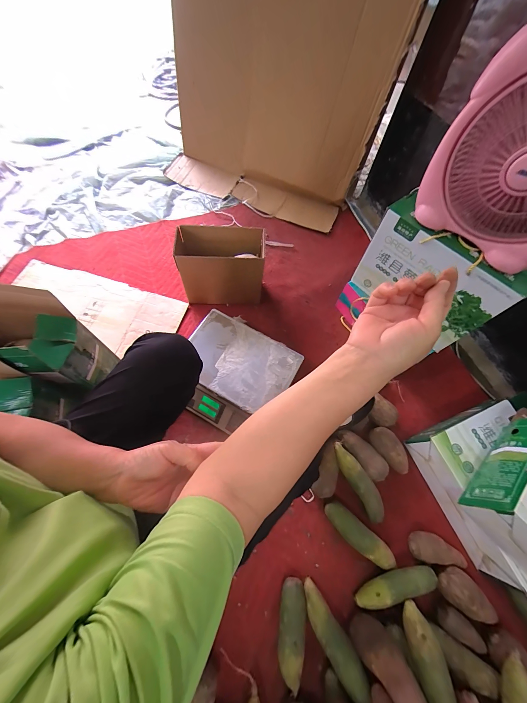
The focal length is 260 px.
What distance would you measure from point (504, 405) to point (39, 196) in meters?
2.011

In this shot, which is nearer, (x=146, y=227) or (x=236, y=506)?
(x=236, y=506)

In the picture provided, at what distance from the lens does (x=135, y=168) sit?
51.16 inches

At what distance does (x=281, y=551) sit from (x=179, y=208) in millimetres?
1376

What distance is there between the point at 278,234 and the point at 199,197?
1.404 ft

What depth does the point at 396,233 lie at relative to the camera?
26.07 inches

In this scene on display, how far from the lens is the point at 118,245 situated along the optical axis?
1.070 meters

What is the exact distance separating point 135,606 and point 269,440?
5.71 inches

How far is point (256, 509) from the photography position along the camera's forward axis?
0.784 ft

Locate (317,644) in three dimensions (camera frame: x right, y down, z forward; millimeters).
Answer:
(129, 706, 621)

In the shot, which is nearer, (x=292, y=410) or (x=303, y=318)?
(x=292, y=410)

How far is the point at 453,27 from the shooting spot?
71.1cm

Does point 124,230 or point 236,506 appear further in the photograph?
point 124,230

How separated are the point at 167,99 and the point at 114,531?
2505 mm

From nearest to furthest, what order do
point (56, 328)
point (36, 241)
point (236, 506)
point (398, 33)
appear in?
point (236, 506) < point (56, 328) < point (398, 33) < point (36, 241)

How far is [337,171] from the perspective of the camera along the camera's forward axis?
1.260m

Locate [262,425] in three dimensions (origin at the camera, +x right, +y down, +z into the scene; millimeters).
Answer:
(-1, 76, 265)

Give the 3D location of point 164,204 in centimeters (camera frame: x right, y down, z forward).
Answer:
(-45.6, -67.8, 119.0)

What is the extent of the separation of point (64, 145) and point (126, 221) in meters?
0.727

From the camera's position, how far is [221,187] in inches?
50.22

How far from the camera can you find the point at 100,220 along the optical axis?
116.5 centimetres

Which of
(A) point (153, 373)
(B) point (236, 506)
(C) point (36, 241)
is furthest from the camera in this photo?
(C) point (36, 241)

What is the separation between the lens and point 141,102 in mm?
1903
